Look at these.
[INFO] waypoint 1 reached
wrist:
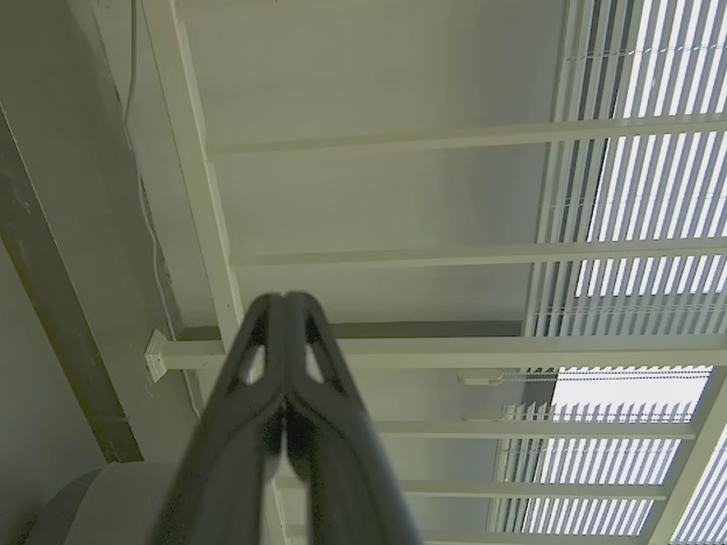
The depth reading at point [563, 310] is 103.0 cm.
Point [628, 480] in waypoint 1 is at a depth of 121.7 cm.
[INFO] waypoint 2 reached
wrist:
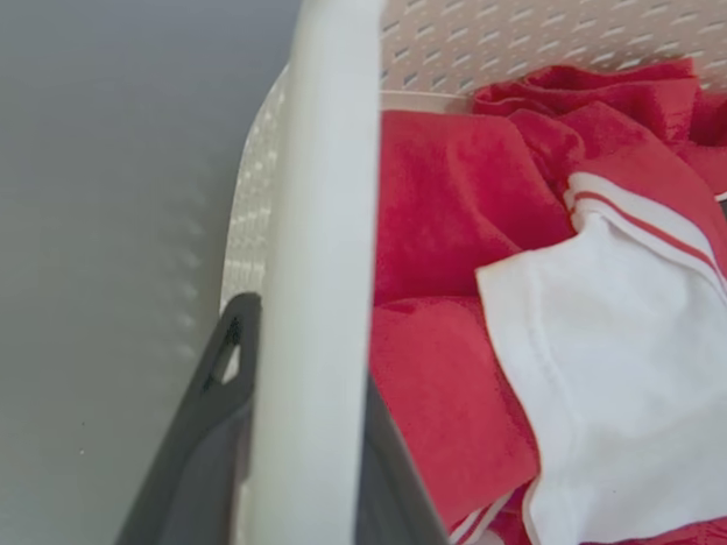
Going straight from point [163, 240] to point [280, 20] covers 9.1 cm.
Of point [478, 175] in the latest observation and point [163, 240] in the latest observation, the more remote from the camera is point [163, 240] in the latest observation.
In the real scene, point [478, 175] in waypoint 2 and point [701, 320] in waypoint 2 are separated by 7.3 cm, point to point.
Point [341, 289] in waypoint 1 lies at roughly 115.4 cm from the camera.
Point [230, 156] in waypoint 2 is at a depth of 19.7 cm.
